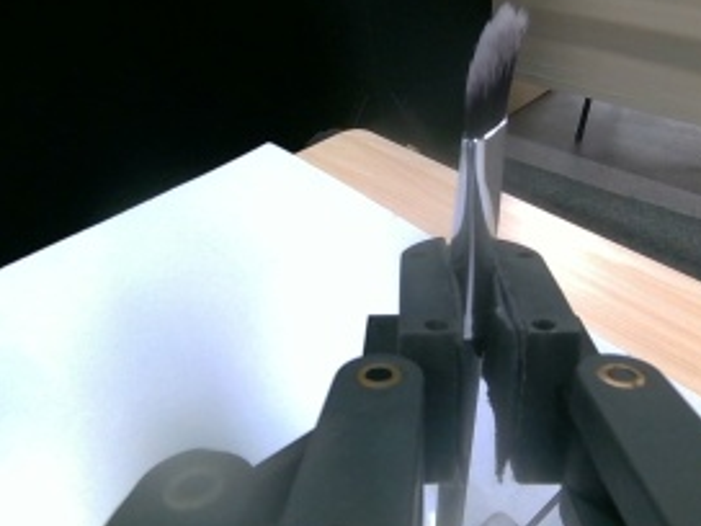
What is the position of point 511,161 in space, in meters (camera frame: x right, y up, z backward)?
(0.508, 0.320, -1.704)

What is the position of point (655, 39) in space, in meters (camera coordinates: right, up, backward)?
(0.701, 0.513, -1.197)

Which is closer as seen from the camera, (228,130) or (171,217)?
(171,217)

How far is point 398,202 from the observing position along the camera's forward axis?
479 mm

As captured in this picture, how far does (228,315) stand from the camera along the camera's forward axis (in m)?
0.378

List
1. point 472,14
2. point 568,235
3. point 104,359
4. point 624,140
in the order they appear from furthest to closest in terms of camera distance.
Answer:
point 624,140 > point 472,14 > point 568,235 > point 104,359

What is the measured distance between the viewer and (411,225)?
1.355ft

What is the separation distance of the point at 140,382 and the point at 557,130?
1.741 metres

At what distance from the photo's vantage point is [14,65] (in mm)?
706

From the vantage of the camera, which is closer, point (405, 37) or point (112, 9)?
point (112, 9)

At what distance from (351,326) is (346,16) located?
0.772 metres

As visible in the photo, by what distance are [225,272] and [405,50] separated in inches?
31.79

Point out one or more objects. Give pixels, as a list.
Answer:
- brush (478, 189)

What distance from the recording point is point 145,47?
78.7 cm

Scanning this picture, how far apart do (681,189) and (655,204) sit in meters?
0.107

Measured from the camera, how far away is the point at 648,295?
13.67 inches

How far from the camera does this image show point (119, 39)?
2.503 ft

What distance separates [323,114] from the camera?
1.019 m
